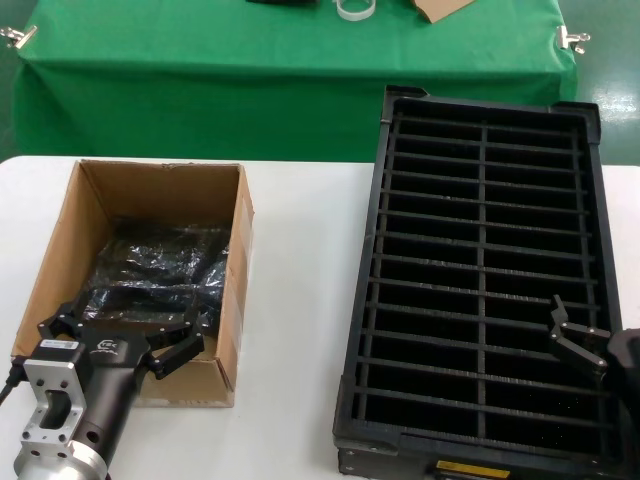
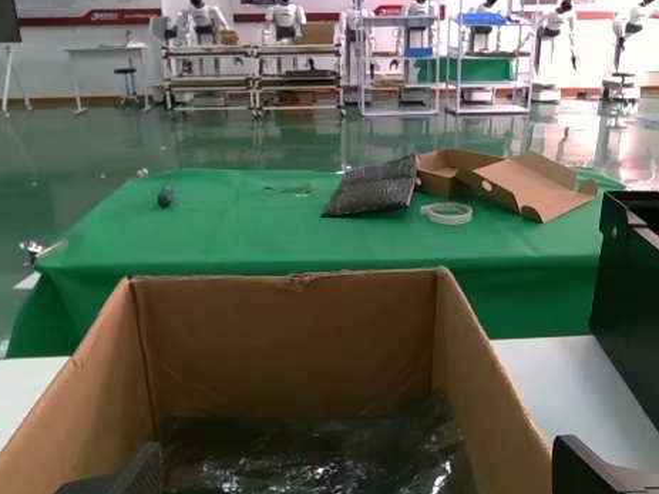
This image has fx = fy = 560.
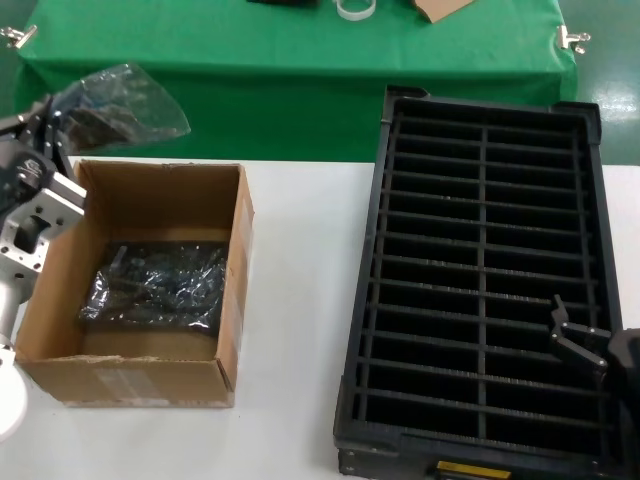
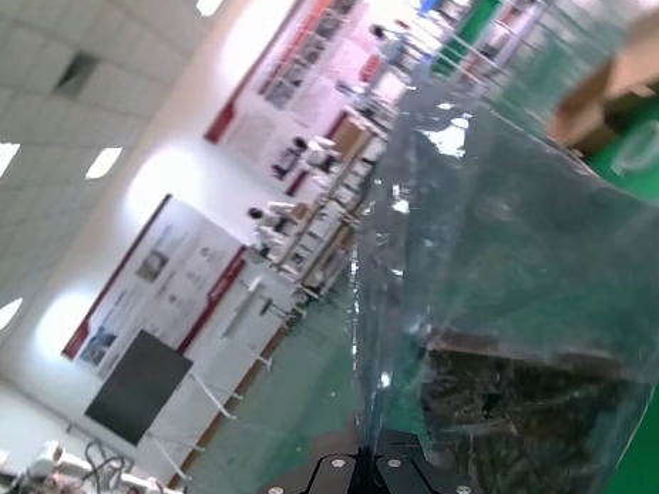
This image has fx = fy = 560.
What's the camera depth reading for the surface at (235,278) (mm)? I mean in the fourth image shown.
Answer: 8303mm
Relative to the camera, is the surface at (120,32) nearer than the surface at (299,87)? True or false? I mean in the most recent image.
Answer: true
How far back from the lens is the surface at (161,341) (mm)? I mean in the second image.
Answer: 436mm
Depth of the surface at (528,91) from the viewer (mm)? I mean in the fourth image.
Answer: 4866mm
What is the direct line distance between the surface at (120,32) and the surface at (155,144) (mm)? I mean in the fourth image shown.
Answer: 2437mm
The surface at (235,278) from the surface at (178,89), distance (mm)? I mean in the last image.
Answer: 2852mm
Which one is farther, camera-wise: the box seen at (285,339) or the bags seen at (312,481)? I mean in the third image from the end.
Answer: the box
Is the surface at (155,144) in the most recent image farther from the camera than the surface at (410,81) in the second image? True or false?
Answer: true
